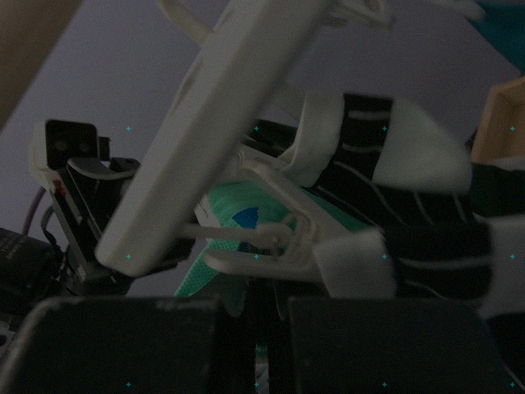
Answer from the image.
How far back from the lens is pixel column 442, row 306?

Looks like 3.4 centimeters.

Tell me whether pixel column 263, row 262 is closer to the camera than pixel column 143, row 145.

Yes

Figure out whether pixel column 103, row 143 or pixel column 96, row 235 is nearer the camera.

Pixel column 96, row 235 is closer to the camera.

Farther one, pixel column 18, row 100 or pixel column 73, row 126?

My answer is pixel column 73, row 126.

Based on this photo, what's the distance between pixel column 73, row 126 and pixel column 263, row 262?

roughly 24.1 centimeters

